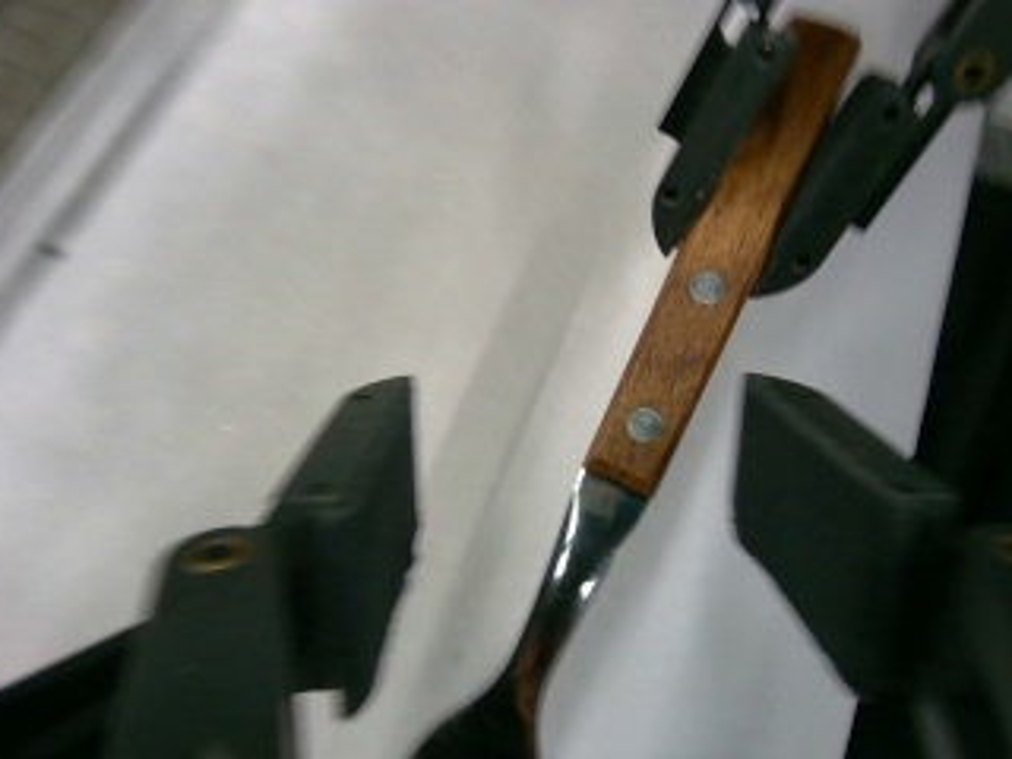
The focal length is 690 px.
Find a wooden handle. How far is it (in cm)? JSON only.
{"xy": [728, 241], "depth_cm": 12.2}
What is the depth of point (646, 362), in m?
0.118
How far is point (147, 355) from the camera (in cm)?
16.4
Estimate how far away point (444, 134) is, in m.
0.192
